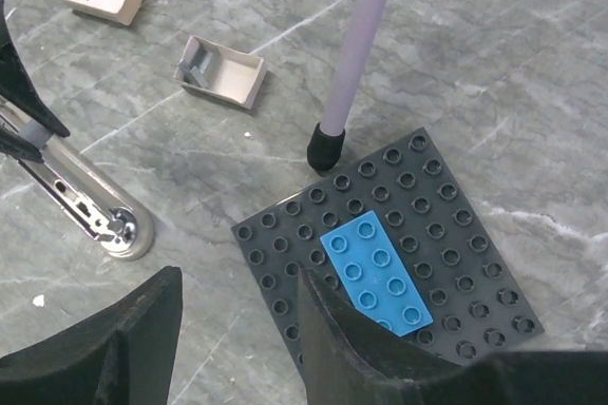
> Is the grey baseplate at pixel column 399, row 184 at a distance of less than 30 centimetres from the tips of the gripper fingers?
yes
